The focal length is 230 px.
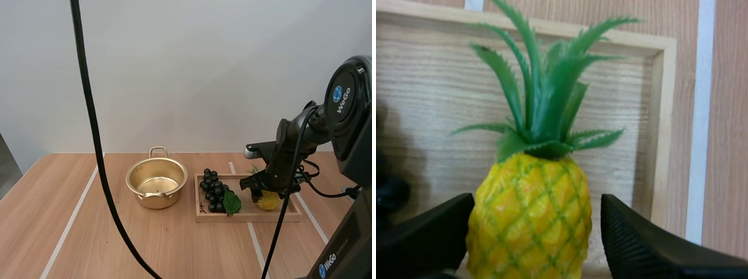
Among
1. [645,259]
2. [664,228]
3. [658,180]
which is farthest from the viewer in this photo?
[664,228]

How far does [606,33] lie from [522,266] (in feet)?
0.41

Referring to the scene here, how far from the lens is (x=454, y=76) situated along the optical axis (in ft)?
0.46

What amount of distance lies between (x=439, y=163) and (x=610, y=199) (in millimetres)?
104

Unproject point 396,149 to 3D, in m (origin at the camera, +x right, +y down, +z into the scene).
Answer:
(-0.101, 0.004, 0.135)

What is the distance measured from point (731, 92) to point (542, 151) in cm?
15.1

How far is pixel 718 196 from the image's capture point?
159 mm

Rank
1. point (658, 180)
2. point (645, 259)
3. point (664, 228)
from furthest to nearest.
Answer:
point (664, 228) → point (658, 180) → point (645, 259)

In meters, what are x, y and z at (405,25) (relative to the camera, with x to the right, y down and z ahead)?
(-0.095, -0.070, 0.134)

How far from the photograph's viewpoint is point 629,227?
7.8 cm

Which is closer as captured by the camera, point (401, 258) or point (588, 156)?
point (401, 258)

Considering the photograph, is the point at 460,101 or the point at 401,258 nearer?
the point at 401,258

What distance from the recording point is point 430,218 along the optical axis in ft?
0.27

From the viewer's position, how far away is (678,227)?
6.16 inches

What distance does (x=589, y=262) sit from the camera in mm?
144

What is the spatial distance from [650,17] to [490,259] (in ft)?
0.57

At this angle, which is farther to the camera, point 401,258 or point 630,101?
point 630,101

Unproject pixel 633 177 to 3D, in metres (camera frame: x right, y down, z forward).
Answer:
(0.046, 0.023, 0.146)

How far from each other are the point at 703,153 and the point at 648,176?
2.05 inches

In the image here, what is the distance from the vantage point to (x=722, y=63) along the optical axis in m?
0.16

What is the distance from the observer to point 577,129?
0.471ft

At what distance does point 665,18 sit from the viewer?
15.8cm
